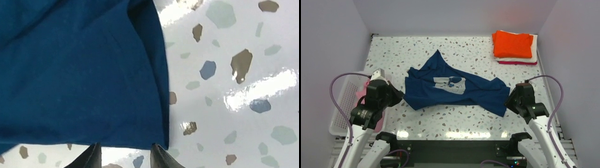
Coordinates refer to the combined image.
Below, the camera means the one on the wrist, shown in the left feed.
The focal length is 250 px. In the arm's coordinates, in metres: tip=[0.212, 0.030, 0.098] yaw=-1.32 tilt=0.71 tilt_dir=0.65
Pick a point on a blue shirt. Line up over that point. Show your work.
Blue shirt: at (47, 58)
Going straight down, the gripper lands at: (155, 117)
Gap right in the image ≈ -0.106 m
Gap up in the image ≈ 0.053 m
Image right, in the arm's axes = (cos(yaw), sin(yaw)) = (cos(-1.32), sin(-1.32)) = (0.248, -0.969)
Image up, in the arm's axes = (-sin(yaw), cos(yaw)) = (0.969, 0.248)
Move = gap right × image right + gap up × image up = -0.106 × (0.248, -0.969) + 0.053 × (0.969, 0.248) = (0.025, 0.116) m
Target = tip + move = (0.212, 0.030) + (0.025, 0.116) = (0.237, 0.146) m
Length of the move = √(0.025² + 0.116²) = 0.119 m
Lined up already (within 0.02 m)? 0.119 ≥ 0.02, so no
